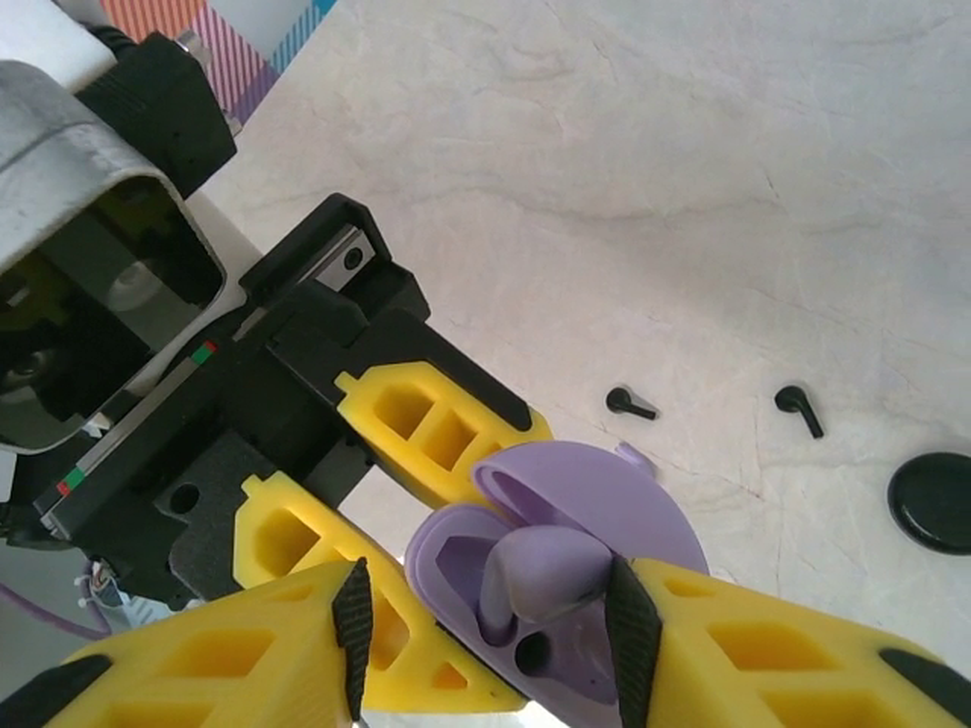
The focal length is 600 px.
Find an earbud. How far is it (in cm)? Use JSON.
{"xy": [546, 569], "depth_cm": 9.0}
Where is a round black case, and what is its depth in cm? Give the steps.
Pixel: (933, 501)
Endpoints: (929, 454), (929, 548)
Size in the image = 548 − 454 = 94 px
Physical size ≈ 4.6 cm
Distance = focal length × physical size / size in the image = 600 × 4.6 / 94 = 29.4 cm
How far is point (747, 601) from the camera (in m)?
0.073
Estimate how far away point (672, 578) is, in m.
0.080
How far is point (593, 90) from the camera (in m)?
0.466
